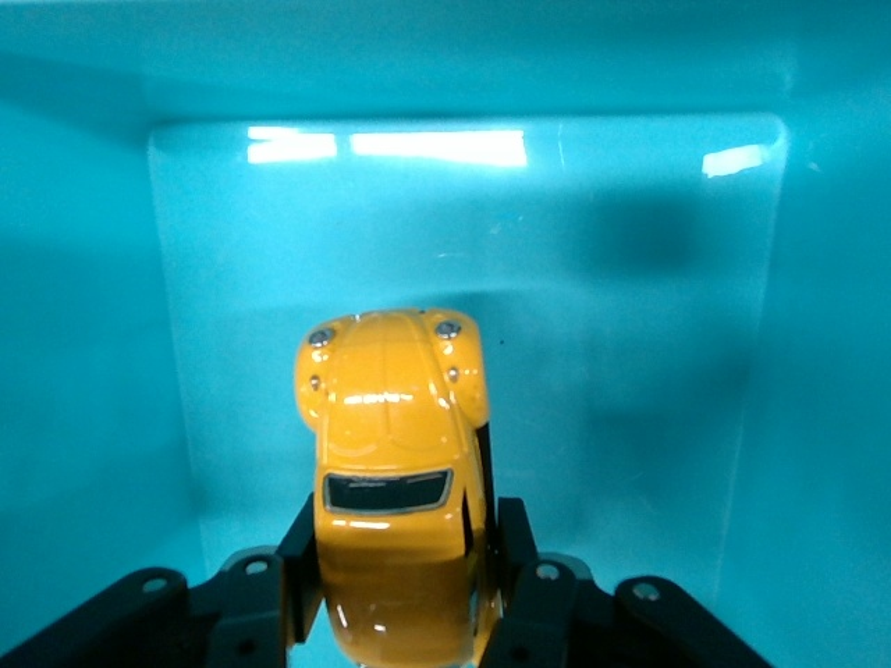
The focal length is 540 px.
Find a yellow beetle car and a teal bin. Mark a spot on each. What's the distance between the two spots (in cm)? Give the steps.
Yellow beetle car: at (387, 382), depth ≈ 12.3 cm
Teal bin: at (645, 187), depth ≈ 17.9 cm
Difference in the image plane ≈ 10.0 cm
Depth difference = 17.9 - 12.3 = 5.6 cm
Distance = sqrt(difference in the image plane^2 + depth difference^2) = sqrt(10.0^2 + 5.6^2) = 11.5 cm
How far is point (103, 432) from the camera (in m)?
0.179
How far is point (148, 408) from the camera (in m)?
0.200
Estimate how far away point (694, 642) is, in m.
0.093
